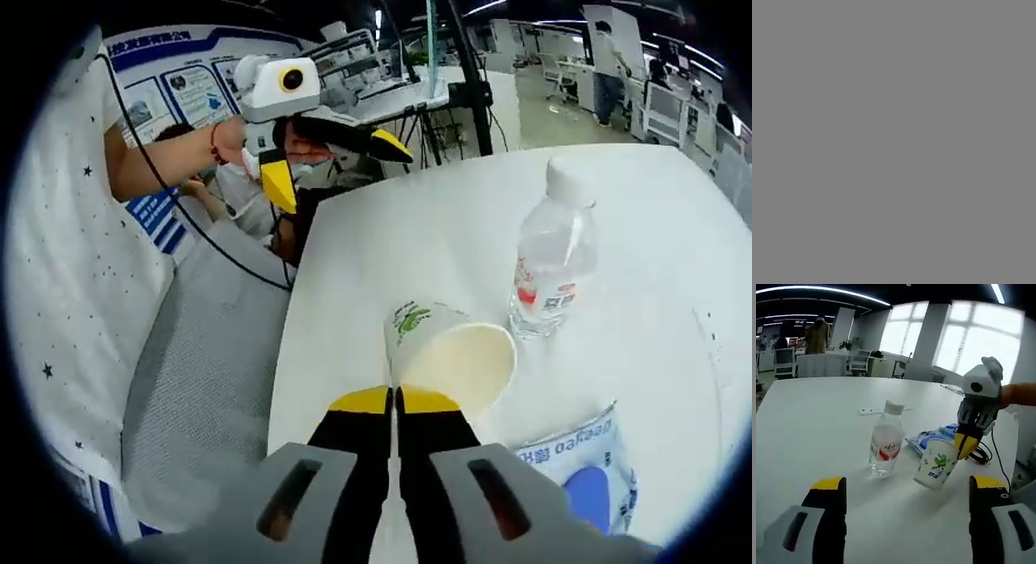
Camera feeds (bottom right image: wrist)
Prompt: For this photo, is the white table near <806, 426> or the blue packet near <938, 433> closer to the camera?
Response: the white table

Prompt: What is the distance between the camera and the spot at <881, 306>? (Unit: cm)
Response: 371.7 centimetres

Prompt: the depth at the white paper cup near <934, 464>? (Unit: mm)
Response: 219 millimetres

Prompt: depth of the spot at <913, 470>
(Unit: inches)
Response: 13.4 inches

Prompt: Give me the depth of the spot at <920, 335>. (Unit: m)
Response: 2.870 metres

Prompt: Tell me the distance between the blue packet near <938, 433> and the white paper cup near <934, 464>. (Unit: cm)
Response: 31.7 centimetres

